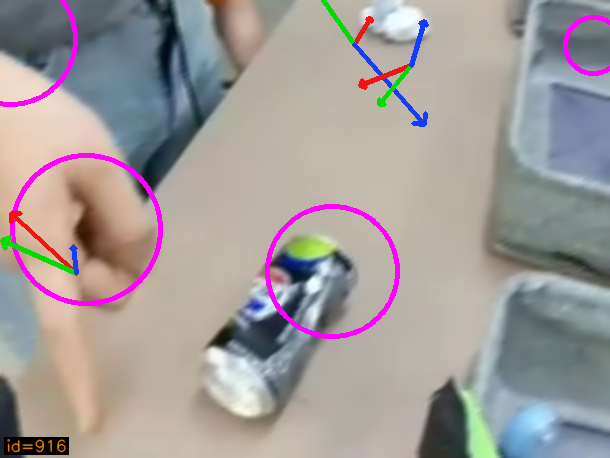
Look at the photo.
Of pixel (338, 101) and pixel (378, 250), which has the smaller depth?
pixel (378, 250)
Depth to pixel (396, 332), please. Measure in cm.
approx. 48.7 centimetres
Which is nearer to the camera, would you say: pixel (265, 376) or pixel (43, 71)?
pixel (265, 376)
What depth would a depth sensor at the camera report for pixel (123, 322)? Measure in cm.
approx. 48.3 centimetres
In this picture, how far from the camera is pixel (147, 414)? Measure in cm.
approx. 43.0 centimetres
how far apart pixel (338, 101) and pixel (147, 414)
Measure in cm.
approx. 37.1 centimetres
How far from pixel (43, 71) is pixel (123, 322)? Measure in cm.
approx. 24.2 centimetres
